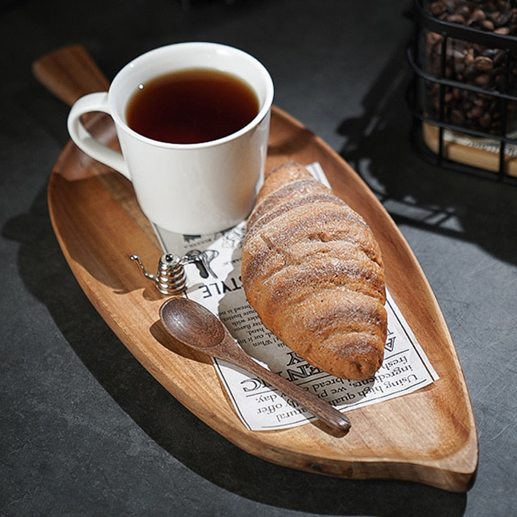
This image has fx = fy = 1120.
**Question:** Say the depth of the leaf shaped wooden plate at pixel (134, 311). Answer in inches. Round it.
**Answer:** 24 inches

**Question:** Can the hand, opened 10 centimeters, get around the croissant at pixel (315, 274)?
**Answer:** yep

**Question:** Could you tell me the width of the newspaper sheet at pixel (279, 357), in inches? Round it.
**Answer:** 5 inches

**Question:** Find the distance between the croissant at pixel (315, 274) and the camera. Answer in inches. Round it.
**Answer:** 23 inches

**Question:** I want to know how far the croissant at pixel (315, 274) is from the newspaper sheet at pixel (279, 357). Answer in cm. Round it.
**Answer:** 5 centimeters

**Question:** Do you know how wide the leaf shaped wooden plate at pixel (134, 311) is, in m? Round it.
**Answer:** 0.15 meters

